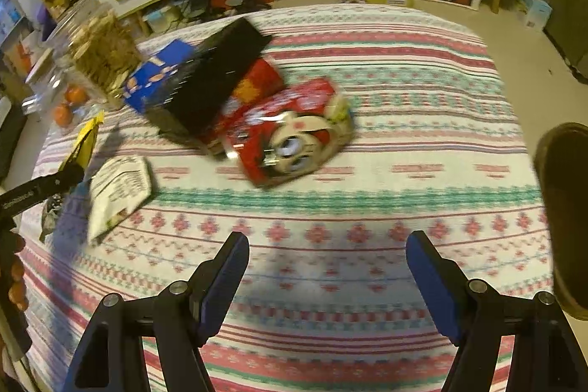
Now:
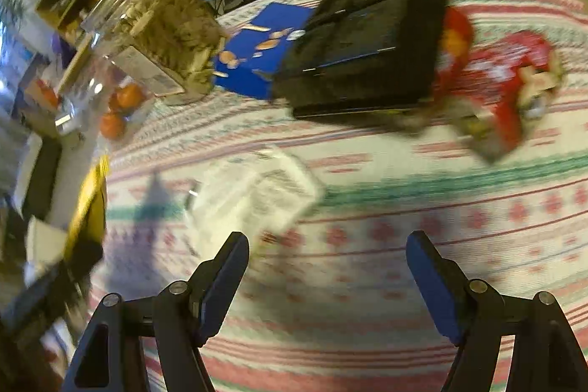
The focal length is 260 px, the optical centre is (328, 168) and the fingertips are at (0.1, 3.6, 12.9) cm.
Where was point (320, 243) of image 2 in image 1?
[150, 224]
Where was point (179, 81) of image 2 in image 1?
[104, 94]
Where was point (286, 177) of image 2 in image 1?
[139, 176]
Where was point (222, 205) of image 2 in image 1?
[103, 188]
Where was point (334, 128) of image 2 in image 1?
[177, 147]
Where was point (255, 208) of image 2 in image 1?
[116, 193]
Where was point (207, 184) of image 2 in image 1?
[99, 173]
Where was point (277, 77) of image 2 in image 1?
[147, 106]
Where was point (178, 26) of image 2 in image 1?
[107, 53]
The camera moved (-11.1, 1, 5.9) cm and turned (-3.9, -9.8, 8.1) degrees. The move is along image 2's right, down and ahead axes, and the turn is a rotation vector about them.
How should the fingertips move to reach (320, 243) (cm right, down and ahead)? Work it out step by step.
Same point in image 1: (150, 224)
Lens distortion: too large to triangulate
Depth ≈ 15.0 cm
Right of the camera ≈ -0.5 cm
Down from the camera ≈ 4.5 cm
Offset = (right, down, depth) − fingertips = (-0.5, 4.5, 15.0) − (0.1, 3.6, 12.9) = (-0.6, 0.9, 2.1) cm
Between the fingers? no
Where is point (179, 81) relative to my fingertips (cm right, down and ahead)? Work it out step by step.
Same point in image 1: (104, 94)
Lens distortion: large, but it mostly cancels out here
Without the rotation = (104, 94) rotated by (3.9, 9.8, -8.1) degrees = (161, 111)
Parallax in y = 111 − 81 = 30 px
Pixels from centre = 111 − 168 = -57 px
Depth = (focal length × move down − pixels from centre × move ahead) / parallax = (260 × 1 − (-57) × 5.9) / 30 = (260 − (-336.3)) / 30 = 596.3 / 30 = 19.9 cm
Right of the camera ≈ -13.5 cm
Down from the camera ≈ -7.9 cm
Offset = (right, down, depth) − fingertips = (-13.5, -7.9, 19.9) − (0.1, 3.6, 12.9) = (-13.6, -11.5, 7.0) cm
Between the fingers? no
